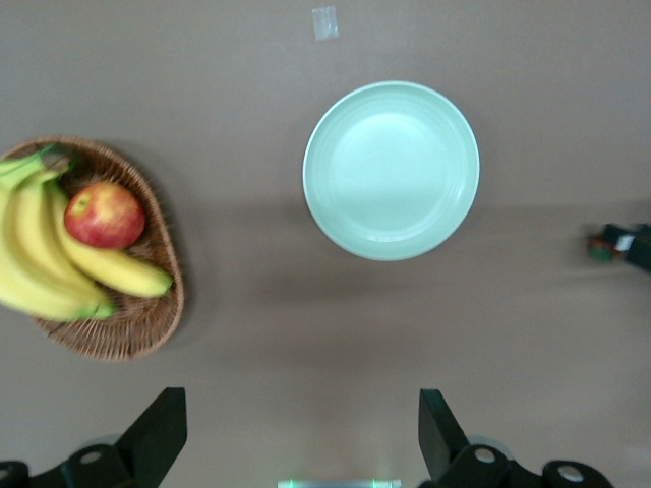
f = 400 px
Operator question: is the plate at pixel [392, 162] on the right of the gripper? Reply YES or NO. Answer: YES
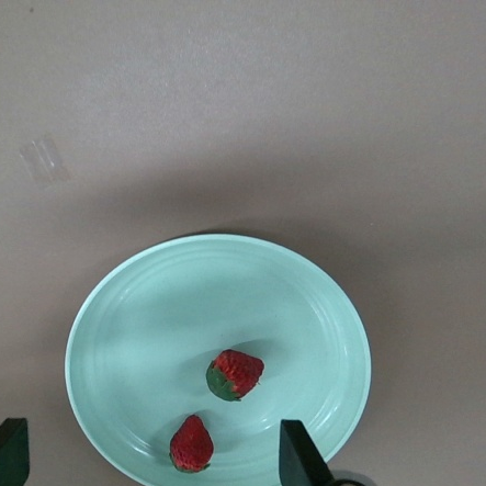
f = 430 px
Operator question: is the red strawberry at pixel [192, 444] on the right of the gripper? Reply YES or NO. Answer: YES
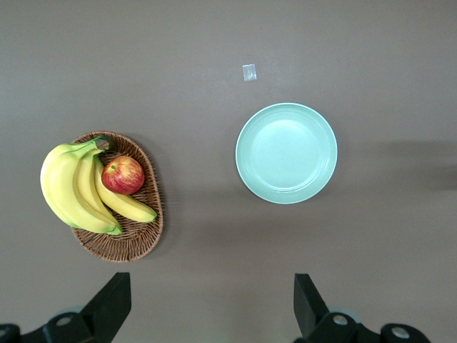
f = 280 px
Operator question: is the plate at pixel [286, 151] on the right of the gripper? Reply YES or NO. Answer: YES
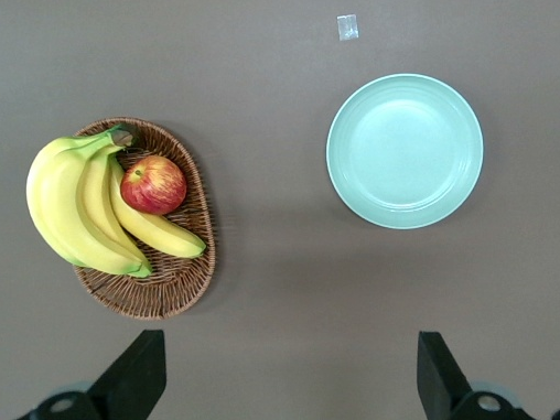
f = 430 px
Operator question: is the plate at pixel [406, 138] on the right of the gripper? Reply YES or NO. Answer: YES
